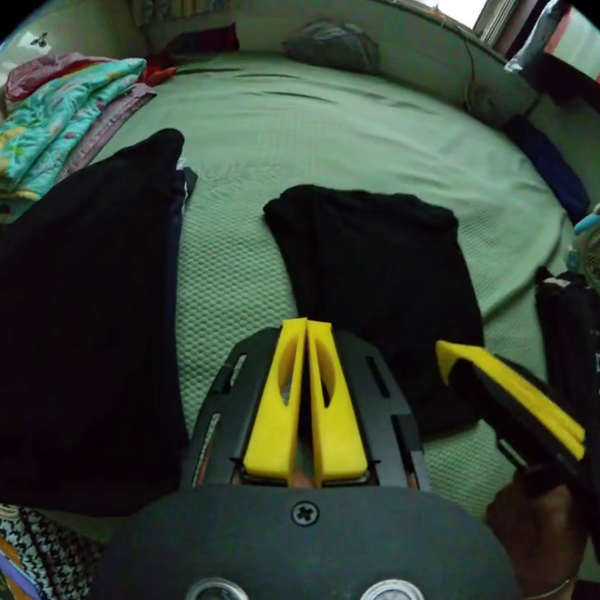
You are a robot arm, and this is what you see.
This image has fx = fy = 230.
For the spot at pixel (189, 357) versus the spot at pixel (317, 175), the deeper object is the spot at pixel (317, 175).
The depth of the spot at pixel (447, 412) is 271 millimeters.
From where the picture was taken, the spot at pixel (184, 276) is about 299 millimeters away.
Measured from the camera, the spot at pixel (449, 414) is 270 millimeters away.
